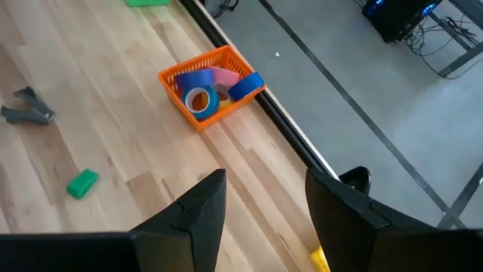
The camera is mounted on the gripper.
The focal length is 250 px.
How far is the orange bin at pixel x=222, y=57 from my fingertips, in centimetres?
39.6

